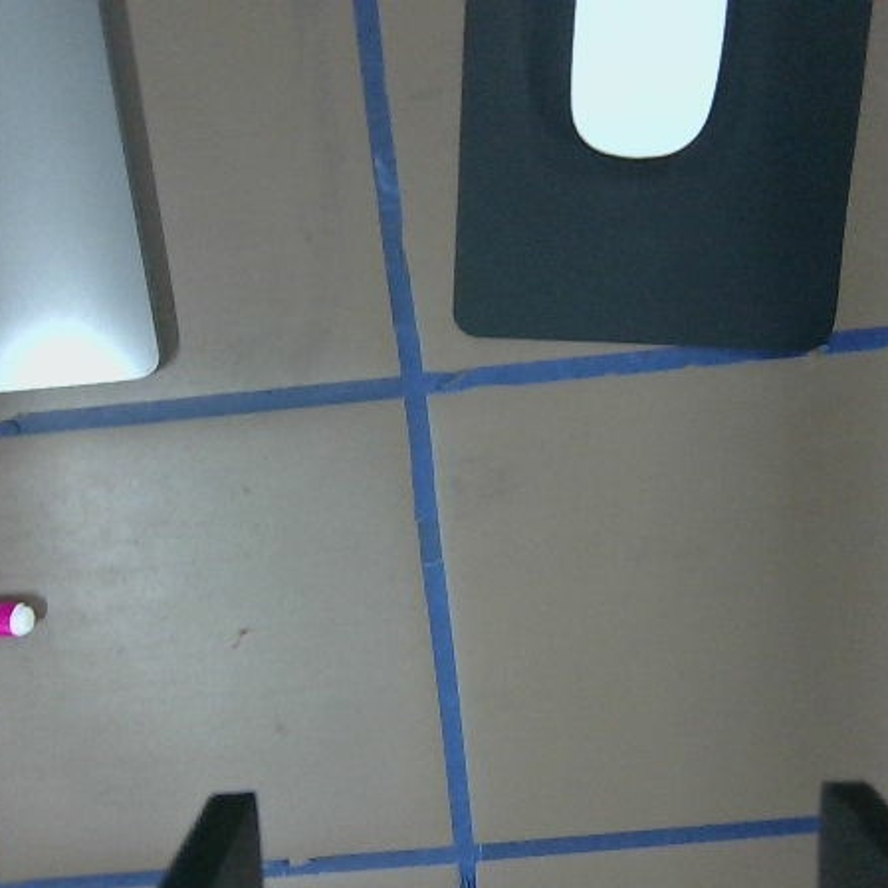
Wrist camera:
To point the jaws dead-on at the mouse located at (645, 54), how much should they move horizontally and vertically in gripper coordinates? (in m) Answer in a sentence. The alignment correction needed for the mouse located at (645, 54) in gripper coordinates is 0.061 meters to the right and 0.211 meters up.
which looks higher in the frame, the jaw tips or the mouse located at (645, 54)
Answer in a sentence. In the frame, the mouse located at (645, 54) appears higher than the jaw tips.
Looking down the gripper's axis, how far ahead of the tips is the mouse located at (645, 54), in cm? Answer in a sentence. The forward distance from the fingertips along the tool axis to the mouse located at (645, 54) is 23.5 centimeters.
